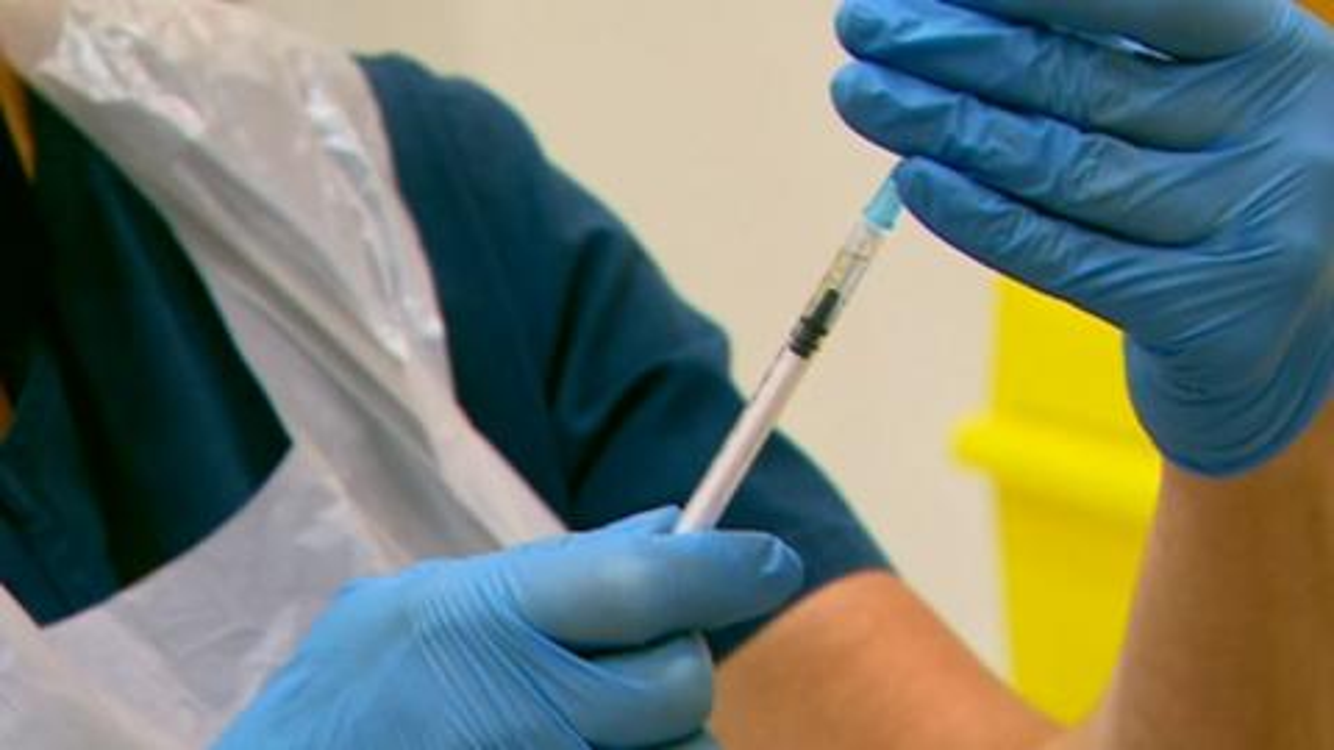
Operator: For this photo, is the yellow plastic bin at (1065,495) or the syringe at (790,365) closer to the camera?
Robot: syringe
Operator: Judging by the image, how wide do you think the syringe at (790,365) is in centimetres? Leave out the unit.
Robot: 0.7
